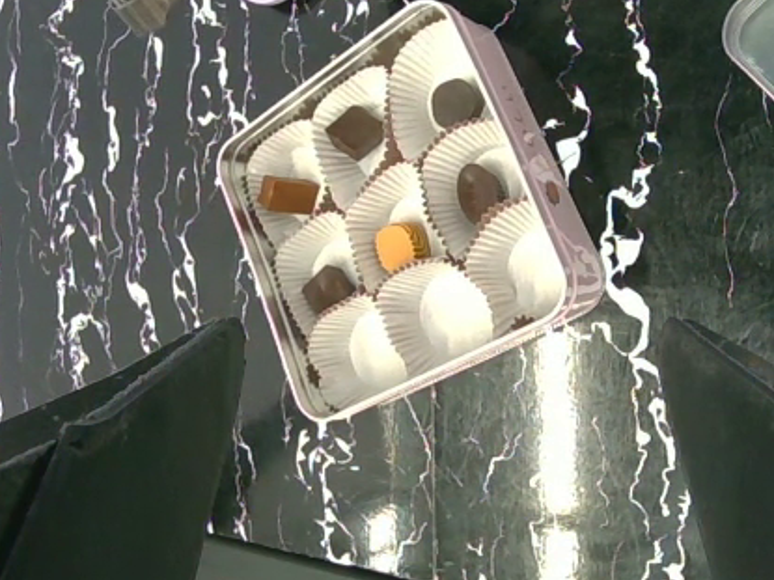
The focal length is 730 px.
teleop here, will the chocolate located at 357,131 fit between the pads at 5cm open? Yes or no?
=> yes
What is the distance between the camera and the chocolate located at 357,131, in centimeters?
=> The z-distance from the camera to the chocolate located at 357,131 is 44.1cm.
